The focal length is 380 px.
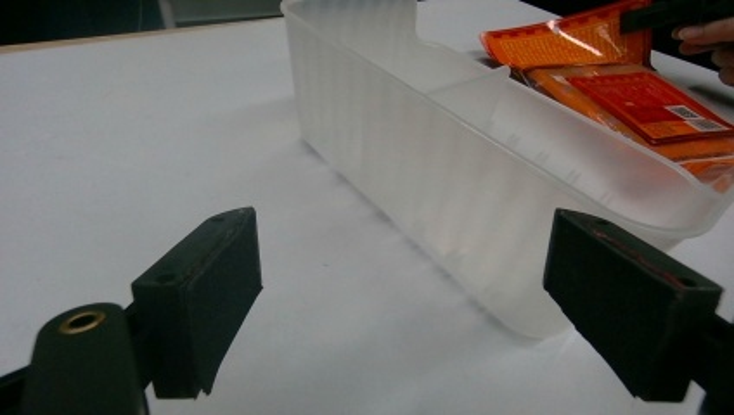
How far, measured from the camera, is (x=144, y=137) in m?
0.268

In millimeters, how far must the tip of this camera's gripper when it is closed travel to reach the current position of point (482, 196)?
60

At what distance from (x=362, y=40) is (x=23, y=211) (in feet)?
0.788

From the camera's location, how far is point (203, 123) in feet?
0.946

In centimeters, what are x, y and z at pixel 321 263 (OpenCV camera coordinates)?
(-2.5, 3.1, 20.6)

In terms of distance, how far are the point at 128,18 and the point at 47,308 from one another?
1688mm

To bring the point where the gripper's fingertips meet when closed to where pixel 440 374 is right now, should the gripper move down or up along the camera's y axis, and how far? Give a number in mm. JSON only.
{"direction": "down", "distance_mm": 68}

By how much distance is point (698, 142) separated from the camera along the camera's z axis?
32.0 cm

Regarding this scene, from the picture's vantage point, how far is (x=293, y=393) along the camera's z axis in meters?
0.158

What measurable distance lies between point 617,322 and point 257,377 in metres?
0.139

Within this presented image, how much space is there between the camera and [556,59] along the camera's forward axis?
1.346 ft

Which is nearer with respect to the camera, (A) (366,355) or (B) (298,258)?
(A) (366,355)

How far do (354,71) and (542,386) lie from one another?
0.176m

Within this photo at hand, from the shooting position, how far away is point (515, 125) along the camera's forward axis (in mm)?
282

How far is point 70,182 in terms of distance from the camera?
230mm

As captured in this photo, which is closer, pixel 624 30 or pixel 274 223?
pixel 274 223

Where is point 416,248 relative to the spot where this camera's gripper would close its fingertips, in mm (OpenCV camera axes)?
(19, 16, 107)

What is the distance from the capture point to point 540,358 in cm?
17.9

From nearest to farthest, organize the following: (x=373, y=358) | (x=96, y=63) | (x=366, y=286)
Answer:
1. (x=373, y=358)
2. (x=366, y=286)
3. (x=96, y=63)

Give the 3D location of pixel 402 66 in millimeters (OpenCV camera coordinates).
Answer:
(30, -120, 318)

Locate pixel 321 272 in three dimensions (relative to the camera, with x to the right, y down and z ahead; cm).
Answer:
(-2.5, 3.5, 20.3)

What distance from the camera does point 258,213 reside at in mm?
228

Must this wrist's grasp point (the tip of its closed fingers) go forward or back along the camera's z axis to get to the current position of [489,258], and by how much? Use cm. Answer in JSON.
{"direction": "forward", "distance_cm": 5.9}

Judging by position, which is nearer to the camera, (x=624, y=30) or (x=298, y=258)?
(x=298, y=258)

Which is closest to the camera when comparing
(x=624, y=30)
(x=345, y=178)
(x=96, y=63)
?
(x=345, y=178)

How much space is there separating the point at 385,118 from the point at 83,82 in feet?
0.927

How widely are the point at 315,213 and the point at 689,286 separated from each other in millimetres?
191
